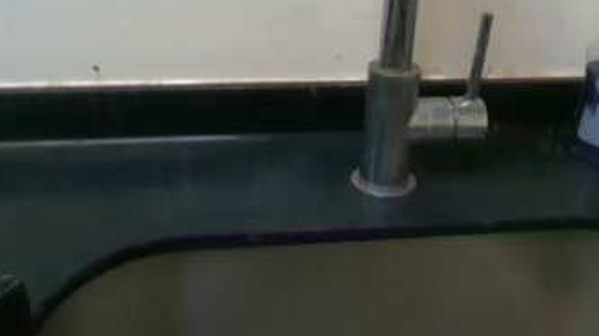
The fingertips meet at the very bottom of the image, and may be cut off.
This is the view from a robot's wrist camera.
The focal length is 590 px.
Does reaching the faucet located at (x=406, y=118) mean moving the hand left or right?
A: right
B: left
A
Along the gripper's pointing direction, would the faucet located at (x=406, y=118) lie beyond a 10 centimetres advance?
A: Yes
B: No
A
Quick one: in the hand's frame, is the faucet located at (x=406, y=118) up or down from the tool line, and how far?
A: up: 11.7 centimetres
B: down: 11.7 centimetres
B
